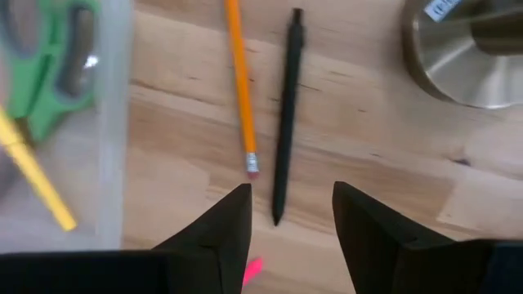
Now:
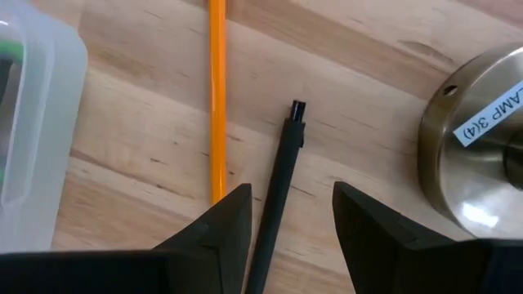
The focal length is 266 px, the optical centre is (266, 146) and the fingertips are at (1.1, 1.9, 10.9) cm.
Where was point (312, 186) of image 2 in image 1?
[318, 82]
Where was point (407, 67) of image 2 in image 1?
out of view
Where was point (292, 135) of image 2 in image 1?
[296, 38]
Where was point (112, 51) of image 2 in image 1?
out of view
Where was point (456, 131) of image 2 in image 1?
[427, 10]
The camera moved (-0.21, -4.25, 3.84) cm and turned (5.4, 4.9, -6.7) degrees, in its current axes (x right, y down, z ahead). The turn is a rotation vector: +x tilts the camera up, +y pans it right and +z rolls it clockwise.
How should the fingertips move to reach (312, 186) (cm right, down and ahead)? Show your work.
In image 1: (318, 82)
Lens distortion: small
Without the rotation = (318, 82) rotated by (-5.4, -4.9, 6.7) degrees = (300, 114)
Disparity in y = 114 - 186 = -72 px
Pixels from centre = 114 - 146 = -32 px
Depth = (focal length · move down - pixels from centre · move ahead) / disparity = (266 · (-4.25) - (-32) · 3.84) / (-72) = (-1130.5 - (-122.88)) / (-72) = -1007.62 / (-72) = 14.0 cm
Right of the camera = (x - centre x) · depth / focal length = (312 - 266) · 14.0 / 266 = 2.4 cm
Down from the camera = (y - centre y) · depth / focal length = (186 - 146) · 14.0 / 266 = 2.1 cm
Offset = (right, down, depth) - fingertips = (2.4, 2.1, 14.0) - (1.1, 1.9, 10.9) = (1.3, 0.2, 3.1) cm
Between the fingers? no
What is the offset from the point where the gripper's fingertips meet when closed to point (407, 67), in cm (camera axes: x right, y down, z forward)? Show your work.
In image 1: out of view, so can't triangulate
Depth ≈ 12.6 cm
Right of the camera = (x - centre x) · depth / focal length = (407 - 266) · 12.6 / 266 = 6.7 cm
Down from the camera = (y - centre y) · depth / focal length = (67 - 146) · 12.6 / 266 = -3.7 cm
Offset = (right, down, depth) - fingertips = (6.7, -3.7, 12.6) - (1.1, 1.9, 10.9) = (5.6, -5.6, 1.7) cm
Between the fingers? no
